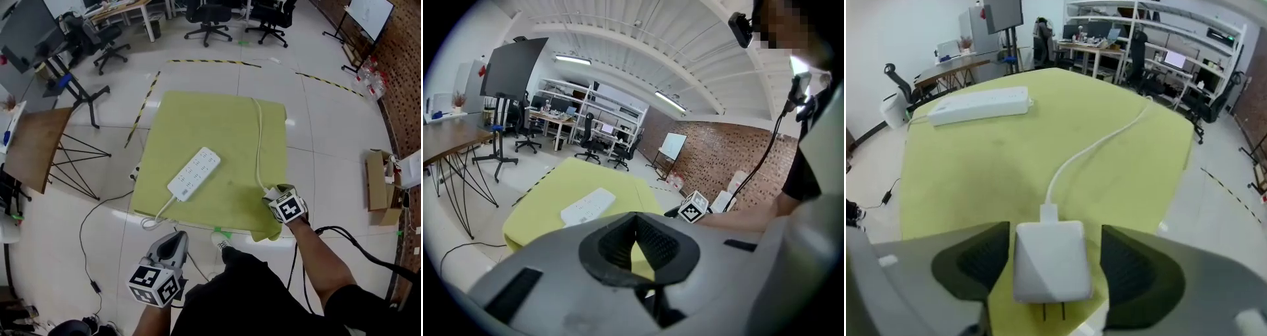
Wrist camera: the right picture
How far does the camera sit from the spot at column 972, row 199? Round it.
14 cm
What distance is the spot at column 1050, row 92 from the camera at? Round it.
34 cm
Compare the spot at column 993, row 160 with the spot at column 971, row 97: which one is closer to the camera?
the spot at column 993, row 160
